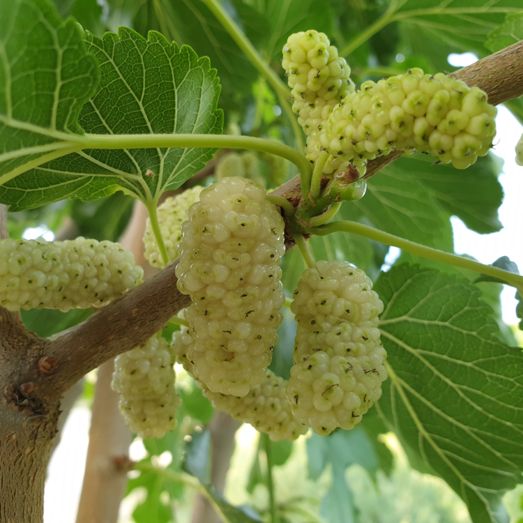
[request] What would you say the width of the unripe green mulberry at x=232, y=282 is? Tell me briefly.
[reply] Edge to edge, the unripe green mulberry at x=232, y=282 spans 0.6 inches.
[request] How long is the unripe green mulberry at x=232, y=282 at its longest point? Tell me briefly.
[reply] At its longest, the unripe green mulberry at x=232, y=282 measures roughly 1.2 inches.
